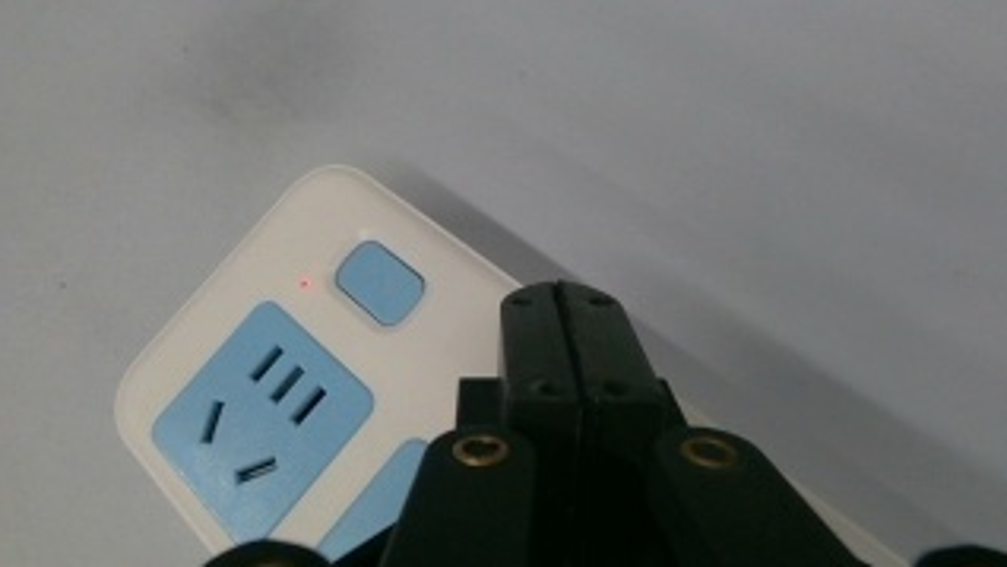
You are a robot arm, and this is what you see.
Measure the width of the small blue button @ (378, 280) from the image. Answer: around 1.1 centimetres
